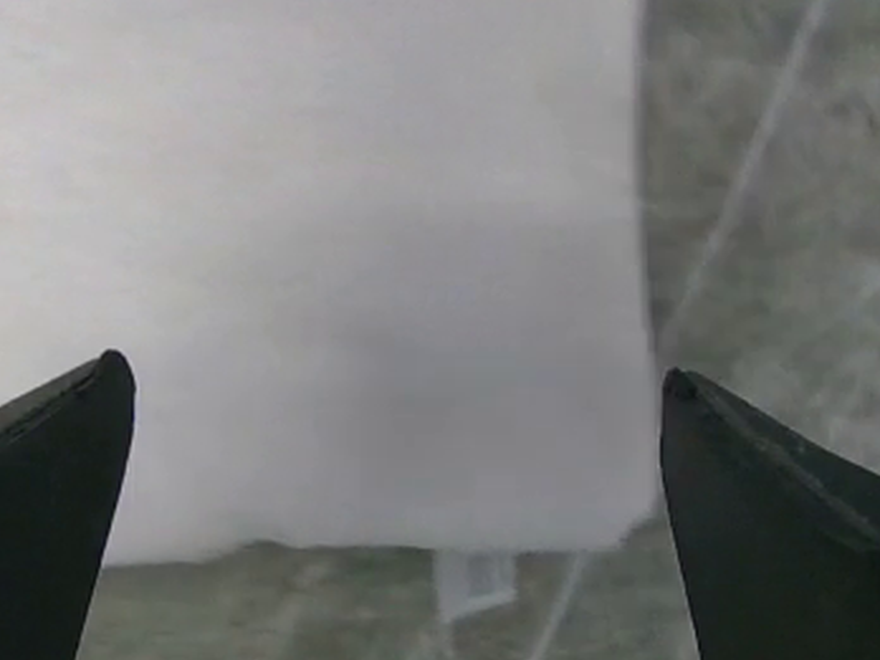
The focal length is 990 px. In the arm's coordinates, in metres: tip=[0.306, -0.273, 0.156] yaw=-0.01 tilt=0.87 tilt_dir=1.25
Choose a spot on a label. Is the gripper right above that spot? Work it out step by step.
Label: at (471, 580)
Where the gripper would land: (260, 309)
Offset right in the picture ~ 0.068 m
Offset up in the picture ~ -0.088 m
Picture right, in the arm's axes = (cos(yaw), sin(yaw)) = (cos(-0.01), sin(-0.01)) = (1.000, -0.010)
Picture up, in the arm's axes = (-sin(yaw), cos(yaw)) = (0.010, 1.000)
Move = offset right * picture right + offset up * picture up = 0.068 * (1.000, -0.010) + (-0.088) * (0.010, 1.000) = (0.067, -0.089) m
New position = tip + move = (0.306, -0.273) + (0.067, -0.089) = (0.373, -0.362) m
Distance to move = sqrt(0.067**2 + (-0.089)**2) = 0.111 m
Lined up (within 0.02 m)? 0.111 >= 0.02, so no
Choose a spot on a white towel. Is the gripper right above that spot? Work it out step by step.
White towel: at (241, 89)
Where the gripper would land: (260, 309)
Offset right in the picture ~ -0.006 m
Offset up in the picture ~ 0.057 m
Picture right, in the arm's axes = (cos(yaw), sin(yaw)) = (cos(-0.01), sin(-0.01)) = (1.000, -0.010)
Picture up, in the arm's axes = (-sin(yaw), cos(yaw)) = (0.010, 1.000)
Move = offset right * picture right + offset up * picture up = -0.006 * (1.000, -0.010) + 0.057 * (0.010, 1.000) = (-0.005, 0.057) m
New position = tip + move = (0.306, -0.273) + (-0.005, 0.057) = (0.301, -0.216) m
Distance to move = sqrt((-0.005)**2 + 0.057**2) = 0.057 m
Lined up (within 0.02 m)? 0.057 >= 0.02, so no
